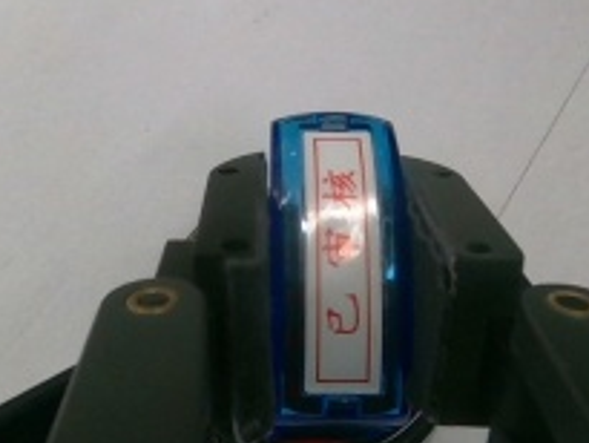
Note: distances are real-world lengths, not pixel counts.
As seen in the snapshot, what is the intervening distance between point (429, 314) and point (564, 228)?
0.298ft

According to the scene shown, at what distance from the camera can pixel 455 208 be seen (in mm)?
99

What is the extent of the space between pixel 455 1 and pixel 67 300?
0.141m

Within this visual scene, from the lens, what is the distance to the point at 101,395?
0.204ft

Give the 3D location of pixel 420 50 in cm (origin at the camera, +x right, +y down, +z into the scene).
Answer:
(3.7, -4.9, 18.6)

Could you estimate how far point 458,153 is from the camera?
0.173 m

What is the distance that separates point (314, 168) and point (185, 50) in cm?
8.7

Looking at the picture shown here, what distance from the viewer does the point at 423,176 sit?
0.110 m

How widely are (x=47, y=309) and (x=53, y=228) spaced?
21 mm

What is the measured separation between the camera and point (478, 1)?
19.5 centimetres

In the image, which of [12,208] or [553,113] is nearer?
[12,208]

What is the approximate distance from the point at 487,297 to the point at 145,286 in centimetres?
4.7

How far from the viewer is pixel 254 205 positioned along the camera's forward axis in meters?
0.100

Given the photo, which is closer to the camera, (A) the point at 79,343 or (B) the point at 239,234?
(B) the point at 239,234

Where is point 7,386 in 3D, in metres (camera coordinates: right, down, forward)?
(-0.065, 0.037, 0.137)

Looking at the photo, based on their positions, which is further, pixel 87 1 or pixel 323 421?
pixel 87 1

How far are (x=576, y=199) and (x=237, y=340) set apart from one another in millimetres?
120

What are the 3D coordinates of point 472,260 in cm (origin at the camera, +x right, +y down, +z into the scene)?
(2.4, 0.5, 8.4)

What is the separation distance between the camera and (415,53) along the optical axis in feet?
0.607

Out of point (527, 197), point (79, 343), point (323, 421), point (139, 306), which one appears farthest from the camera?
point (527, 197)

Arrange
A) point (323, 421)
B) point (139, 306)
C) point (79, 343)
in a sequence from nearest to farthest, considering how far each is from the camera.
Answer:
point (139, 306) < point (323, 421) < point (79, 343)

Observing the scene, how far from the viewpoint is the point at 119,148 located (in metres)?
0.164

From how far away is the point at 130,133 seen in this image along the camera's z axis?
165 mm
